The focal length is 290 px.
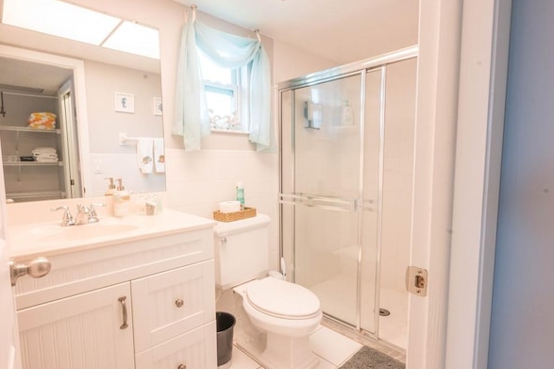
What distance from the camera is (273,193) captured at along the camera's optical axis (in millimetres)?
2368

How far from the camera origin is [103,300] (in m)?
1.10

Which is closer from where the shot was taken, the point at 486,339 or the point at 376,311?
the point at 486,339

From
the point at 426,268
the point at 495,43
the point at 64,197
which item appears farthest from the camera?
the point at 64,197

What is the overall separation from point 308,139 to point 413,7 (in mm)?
1076

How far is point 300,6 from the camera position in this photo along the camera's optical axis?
6.05 ft

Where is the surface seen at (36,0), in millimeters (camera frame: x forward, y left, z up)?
(1339, 1117, 853)

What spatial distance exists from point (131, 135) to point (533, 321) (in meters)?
1.78

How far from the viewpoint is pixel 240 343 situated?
74.4 inches

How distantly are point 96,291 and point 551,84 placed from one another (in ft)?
4.50

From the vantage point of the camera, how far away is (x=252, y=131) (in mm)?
2142

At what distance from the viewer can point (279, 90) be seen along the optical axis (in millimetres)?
2328

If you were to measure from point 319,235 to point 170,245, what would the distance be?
1.36 meters

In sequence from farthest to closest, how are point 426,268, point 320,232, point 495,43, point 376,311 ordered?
point 320,232
point 376,311
point 426,268
point 495,43

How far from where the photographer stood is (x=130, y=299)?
1167 millimetres

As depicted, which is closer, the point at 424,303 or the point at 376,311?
the point at 424,303

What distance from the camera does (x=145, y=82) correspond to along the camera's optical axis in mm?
1681

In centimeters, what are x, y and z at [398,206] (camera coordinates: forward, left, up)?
(241, -99, -18)

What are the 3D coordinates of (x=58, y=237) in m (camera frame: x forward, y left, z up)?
(1.25, 0.96, -0.23)

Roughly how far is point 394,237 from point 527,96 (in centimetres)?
217

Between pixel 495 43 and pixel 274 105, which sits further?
pixel 274 105

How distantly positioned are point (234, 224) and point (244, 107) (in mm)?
901

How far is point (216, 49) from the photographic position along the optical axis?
6.21 feet
